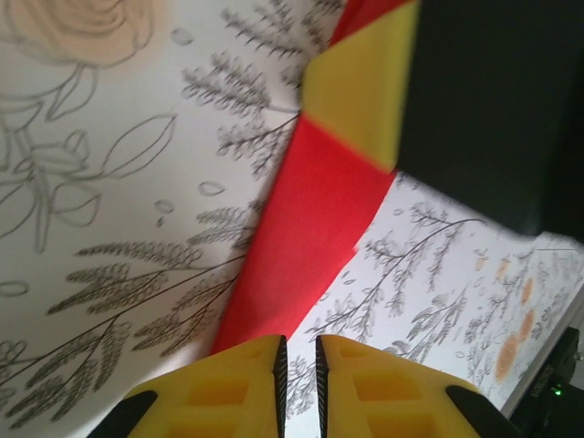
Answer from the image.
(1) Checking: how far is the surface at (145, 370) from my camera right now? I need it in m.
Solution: Maybe 0.092 m.
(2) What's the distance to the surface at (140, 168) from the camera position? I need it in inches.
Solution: Maybe 3.3 in.
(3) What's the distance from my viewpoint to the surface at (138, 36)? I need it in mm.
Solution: Somewhere near 78 mm.
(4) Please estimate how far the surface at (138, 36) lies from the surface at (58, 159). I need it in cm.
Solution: I'd say 3.2 cm.
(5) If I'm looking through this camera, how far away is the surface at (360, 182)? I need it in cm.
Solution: The camera is 12.9 cm from the surface at (360, 182).
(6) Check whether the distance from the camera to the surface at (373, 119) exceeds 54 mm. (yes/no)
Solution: yes
